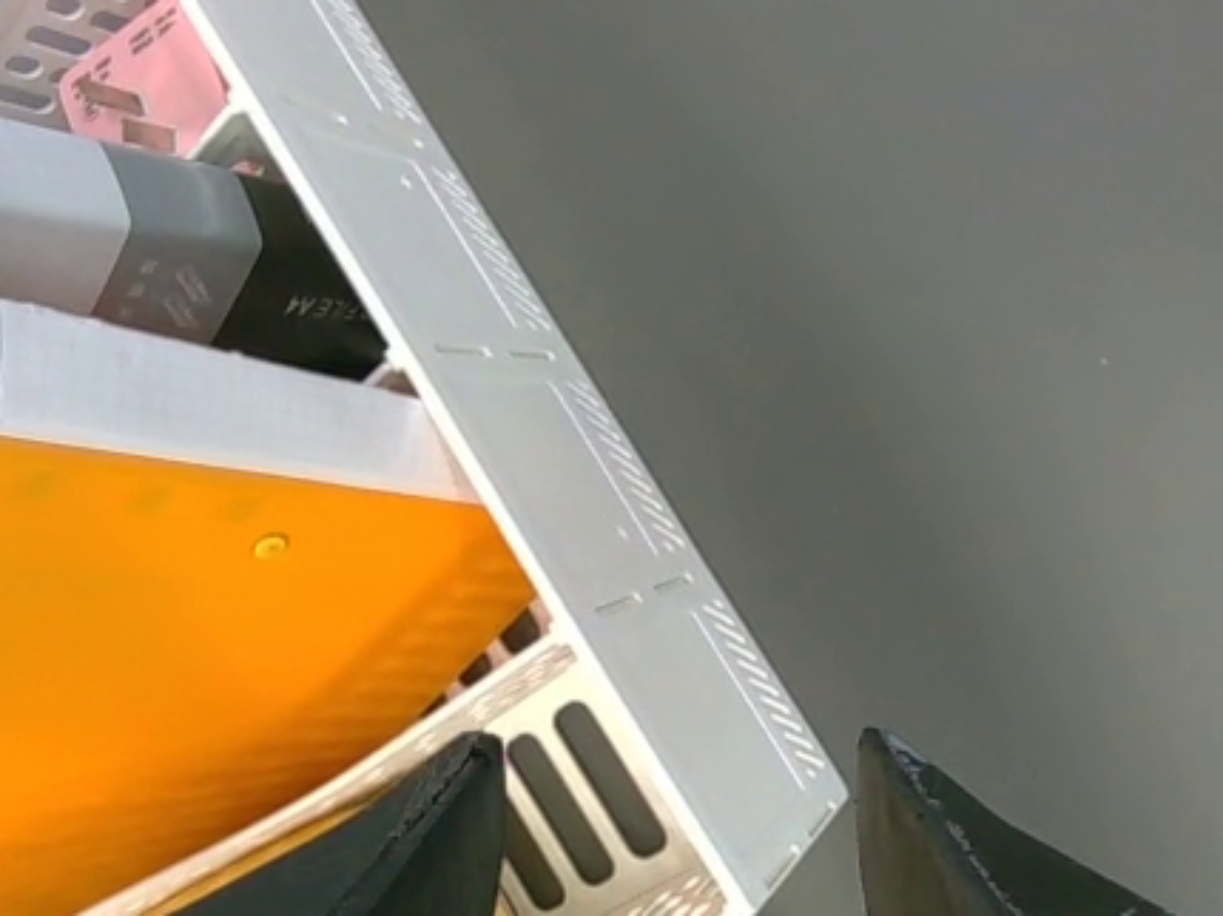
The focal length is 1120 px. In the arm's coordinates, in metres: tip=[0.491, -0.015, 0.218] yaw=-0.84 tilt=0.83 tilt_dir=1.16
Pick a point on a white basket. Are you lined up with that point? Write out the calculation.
White basket: at (644, 644)
Spot straight below the gripper: (957, 602)
Error right in the image ≈ -0.068 m
Error up in the image ≈ -0.007 m
Image right, in the arm's axes = (cos(yaw), sin(yaw)) = (cos(-0.84), sin(-0.84)) = (0.667, -0.745)
Image up, in the arm's axes = (-sin(yaw), cos(yaw)) = (0.745, 0.667)
Move = error right × image right + error up × image up = -0.068 × (0.667, -0.745) + (-0.007) × (0.745, 0.667) = (-0.051, 0.046) m
Target = tip + move = (0.491, -0.015) + (-0.051, 0.046) = (0.440, 0.031) m
Length of the move = √((-0.051)² + 0.046²) = 0.069 m
Lined up (within 0.02 m)? 0.069 ≥ 0.02, so no
